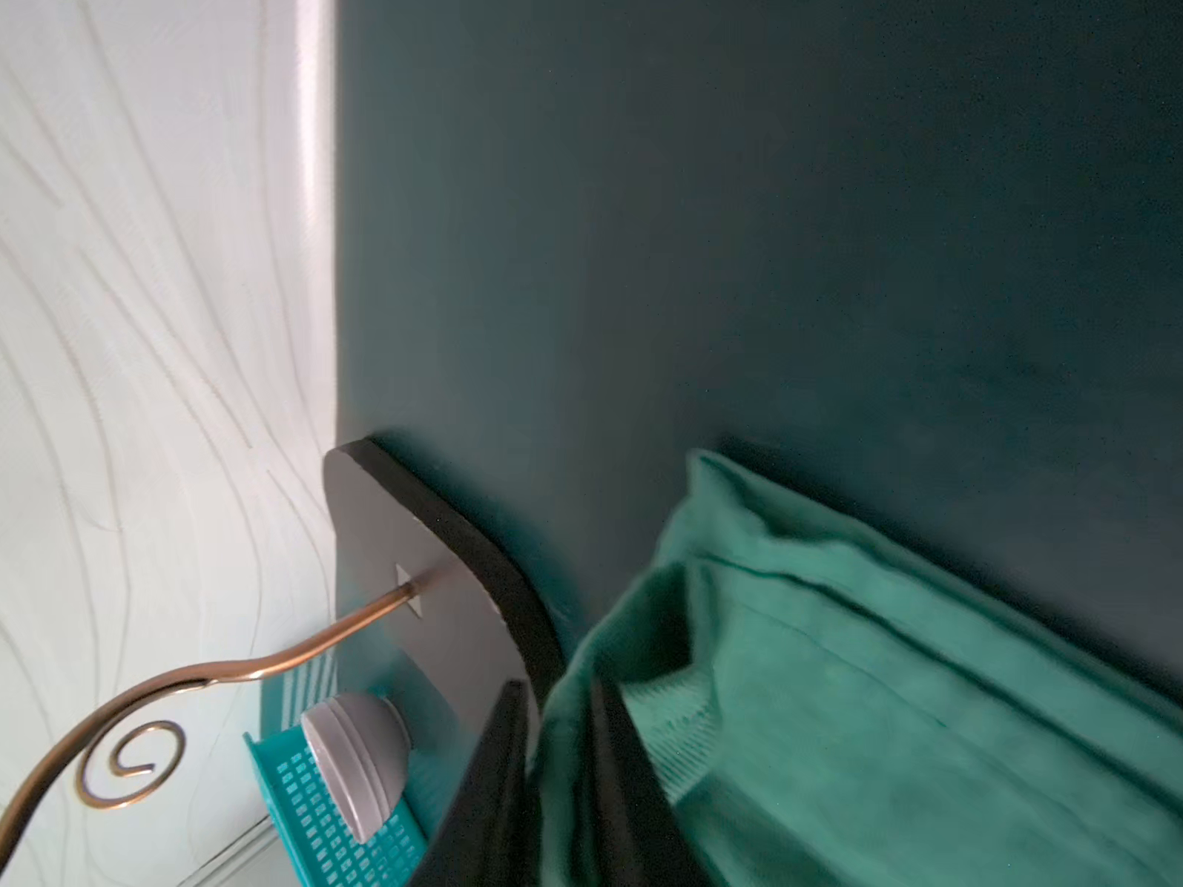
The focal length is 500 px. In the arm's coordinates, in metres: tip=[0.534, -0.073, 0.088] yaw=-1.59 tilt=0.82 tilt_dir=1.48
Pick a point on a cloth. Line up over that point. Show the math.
Cloth: pixel (880, 733)
Going straight down, the gripper lands at: (708, 571)
Gap right in the picture ~ 0.043 m
Gap up in the picture ~ -0.024 m
Picture right, in the arm's axes = (cos(yaw), sin(yaw)) = (cos(-1.59), sin(-1.59)) = (-0.019, -1.000)
Picture up, in the arm's axes = (-sin(yaw), cos(yaw)) = (1.000, -0.019)
Move = gap right * picture right + gap up * picture up = 0.043 * (-0.019, -1.000) + (-0.024) * (1.000, -0.019) = (-0.025, -0.043) m
Target = tip + move = (0.534, -0.073) + (-0.025, -0.043) = (0.509, -0.116) m
Length of the move = sqrt((-0.025)**2 + (-0.043)**2) = 0.050 m
Lined up before moving (within 0.02 m)? 0.050 >= 0.02, so no
